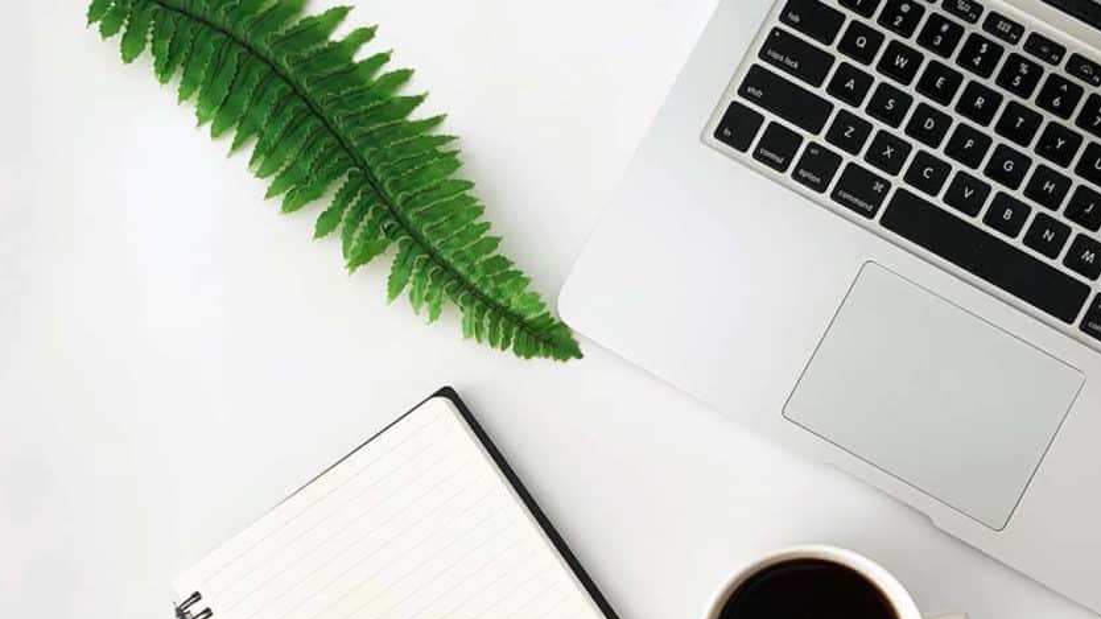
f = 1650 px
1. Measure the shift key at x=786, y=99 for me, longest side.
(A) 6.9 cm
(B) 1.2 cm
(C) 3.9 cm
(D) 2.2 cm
C
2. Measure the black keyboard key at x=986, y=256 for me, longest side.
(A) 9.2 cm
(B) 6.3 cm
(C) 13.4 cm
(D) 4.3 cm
A
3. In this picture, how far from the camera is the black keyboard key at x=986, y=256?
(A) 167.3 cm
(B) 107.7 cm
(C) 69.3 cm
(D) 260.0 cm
C
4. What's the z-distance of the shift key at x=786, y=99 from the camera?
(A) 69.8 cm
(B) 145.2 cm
A
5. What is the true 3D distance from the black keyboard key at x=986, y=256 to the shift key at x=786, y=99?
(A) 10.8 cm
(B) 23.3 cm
A
